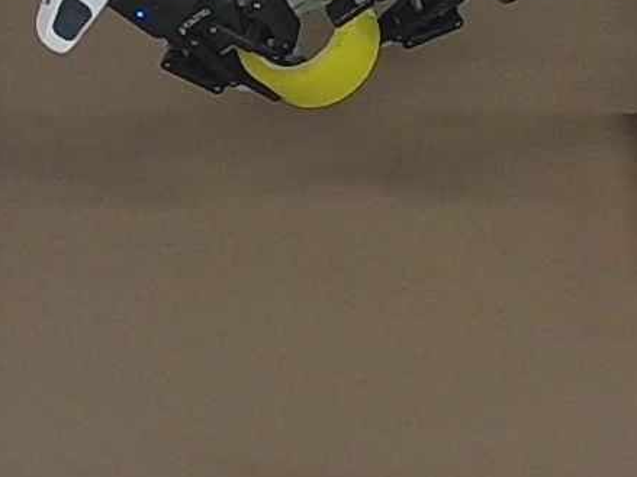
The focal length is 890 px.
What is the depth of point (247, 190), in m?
1.048
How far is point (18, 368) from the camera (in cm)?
91.1
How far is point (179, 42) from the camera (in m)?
0.740
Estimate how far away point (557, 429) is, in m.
0.881
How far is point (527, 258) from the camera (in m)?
0.995
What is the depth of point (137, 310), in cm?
95.2
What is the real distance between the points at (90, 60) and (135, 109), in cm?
11.0
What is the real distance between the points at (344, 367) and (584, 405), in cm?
24.5
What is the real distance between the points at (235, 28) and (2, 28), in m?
0.618
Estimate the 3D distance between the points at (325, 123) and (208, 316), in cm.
28.7
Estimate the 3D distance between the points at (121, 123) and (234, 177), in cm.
16.8
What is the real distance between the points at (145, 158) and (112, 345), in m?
0.242
